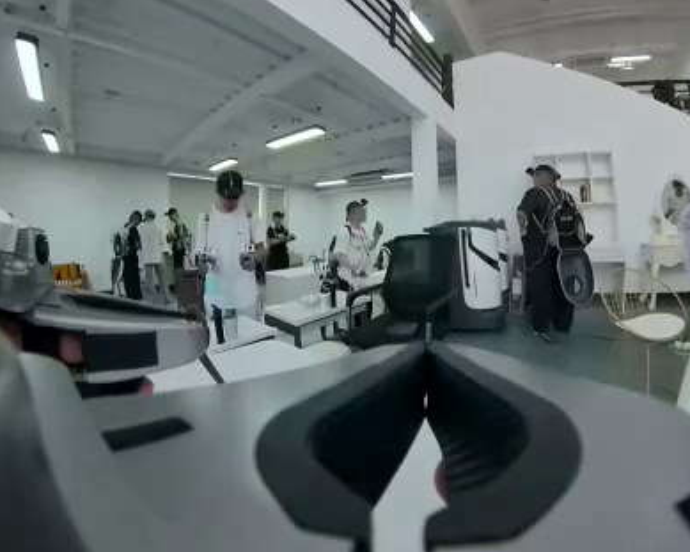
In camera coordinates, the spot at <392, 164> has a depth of 5.89 meters.
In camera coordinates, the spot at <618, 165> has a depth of 1.94 meters.
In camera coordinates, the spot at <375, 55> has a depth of 1.96 meters.
